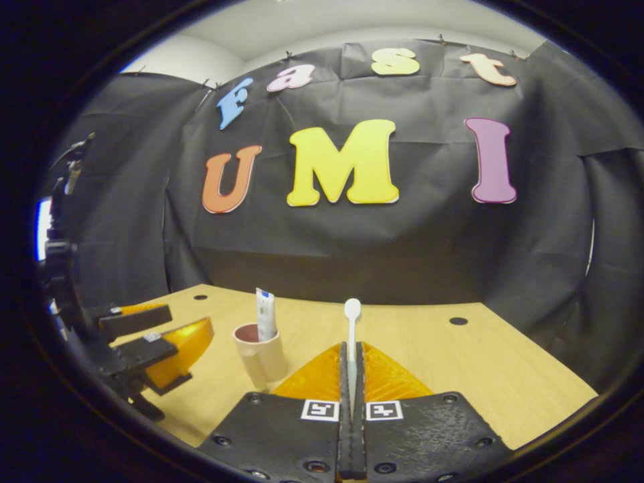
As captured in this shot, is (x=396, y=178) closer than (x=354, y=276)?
Yes

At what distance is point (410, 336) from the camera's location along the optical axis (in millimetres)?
415

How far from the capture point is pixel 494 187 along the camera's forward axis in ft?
1.423

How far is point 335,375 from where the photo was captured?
93 millimetres

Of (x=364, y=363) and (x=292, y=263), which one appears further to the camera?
(x=292, y=263)

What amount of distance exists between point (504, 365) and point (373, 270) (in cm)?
48.2

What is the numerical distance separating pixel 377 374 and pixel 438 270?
1.918 ft

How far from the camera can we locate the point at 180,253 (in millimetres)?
939

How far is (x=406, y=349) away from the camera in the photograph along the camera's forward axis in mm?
363

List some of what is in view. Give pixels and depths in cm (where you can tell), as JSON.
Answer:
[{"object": "mug", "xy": [261, 355], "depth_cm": 25.1}, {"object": "toothbrush", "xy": [351, 335]}]

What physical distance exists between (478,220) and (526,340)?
40.3cm

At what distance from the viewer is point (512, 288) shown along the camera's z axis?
466 millimetres

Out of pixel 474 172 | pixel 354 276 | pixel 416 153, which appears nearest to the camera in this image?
pixel 474 172

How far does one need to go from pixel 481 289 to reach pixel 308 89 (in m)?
1.103

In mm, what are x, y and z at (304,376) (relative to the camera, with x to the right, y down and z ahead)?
(-13, 80, 92)

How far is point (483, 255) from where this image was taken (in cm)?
51.5

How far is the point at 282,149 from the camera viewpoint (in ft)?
2.405

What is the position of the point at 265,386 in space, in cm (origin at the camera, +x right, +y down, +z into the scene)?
(-10.0, 24.9, 25.0)
